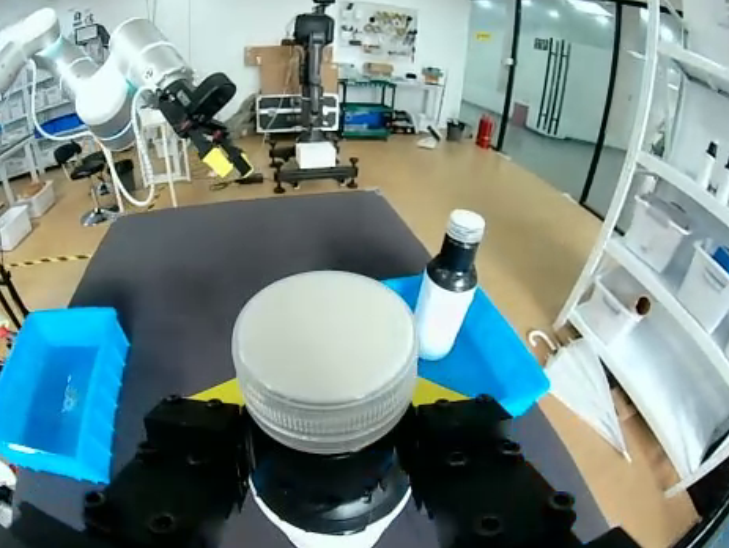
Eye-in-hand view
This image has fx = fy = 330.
farther from lens, the point at 545,451 or the point at 455,82:
the point at 455,82
measured depth of the point at 492,296:
1.8 m
range to the point at 436,81:
4.1 m
the point at 252,251 z-depth:
0.6 m
